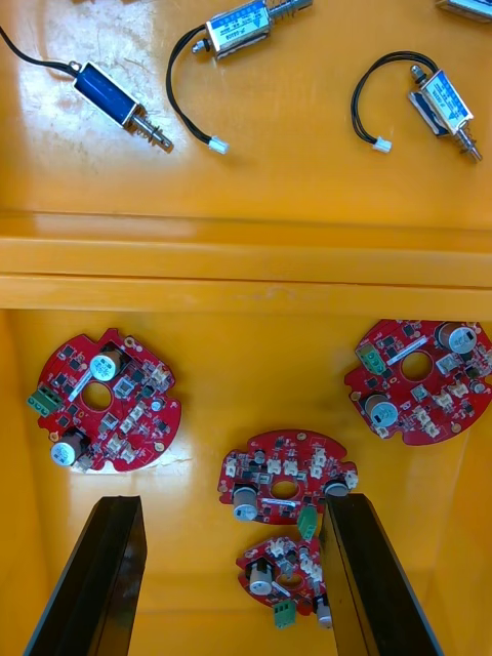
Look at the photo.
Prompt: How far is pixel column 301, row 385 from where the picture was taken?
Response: Close to 26.0 cm.

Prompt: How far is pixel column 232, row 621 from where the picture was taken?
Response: Close to 32.2 cm.

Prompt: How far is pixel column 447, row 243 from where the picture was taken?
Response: Close to 19.3 cm.

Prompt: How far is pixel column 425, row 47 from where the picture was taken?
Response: Close to 20.4 cm.

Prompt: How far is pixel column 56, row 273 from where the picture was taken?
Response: Close to 16.8 cm.

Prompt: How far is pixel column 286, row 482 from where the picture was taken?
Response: Close to 27.9 cm.

